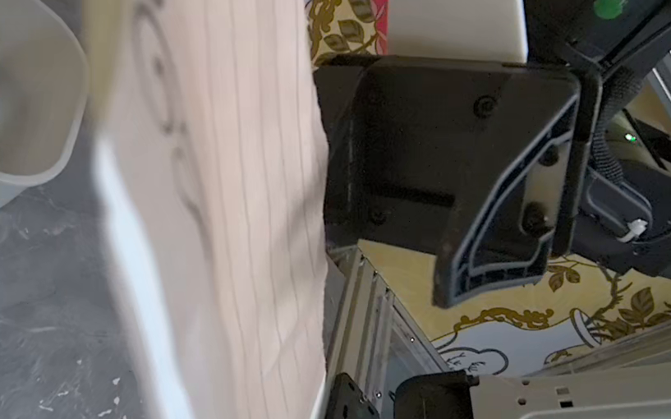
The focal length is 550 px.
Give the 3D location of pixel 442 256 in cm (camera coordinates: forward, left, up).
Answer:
(16.7, -2.9, -1.3)

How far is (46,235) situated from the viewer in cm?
37.1

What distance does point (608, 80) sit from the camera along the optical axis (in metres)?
0.233

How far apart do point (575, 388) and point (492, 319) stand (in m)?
0.373

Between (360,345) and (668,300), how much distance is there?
1.254 ft

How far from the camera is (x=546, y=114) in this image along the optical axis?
16.6 centimetres

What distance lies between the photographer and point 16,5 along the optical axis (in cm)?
36.9

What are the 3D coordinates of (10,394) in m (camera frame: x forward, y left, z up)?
(0.303, 0.195, -0.104)

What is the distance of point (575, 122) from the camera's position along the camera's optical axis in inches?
7.10

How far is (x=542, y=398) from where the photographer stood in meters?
0.444

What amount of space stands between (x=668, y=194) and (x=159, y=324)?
259 millimetres

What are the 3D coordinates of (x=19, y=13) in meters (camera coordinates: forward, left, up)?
(0.374, 0.236, 0.137)

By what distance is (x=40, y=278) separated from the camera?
1.156ft

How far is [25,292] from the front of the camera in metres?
0.339

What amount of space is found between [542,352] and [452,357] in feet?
0.384

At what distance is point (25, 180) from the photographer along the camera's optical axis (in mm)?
310
